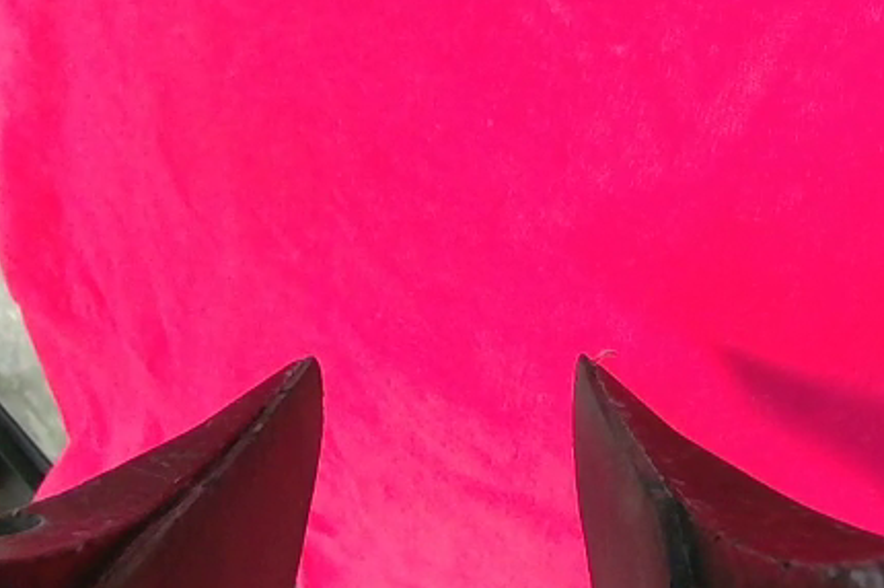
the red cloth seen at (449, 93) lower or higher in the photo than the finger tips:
higher
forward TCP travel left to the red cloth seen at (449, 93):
76 millimetres
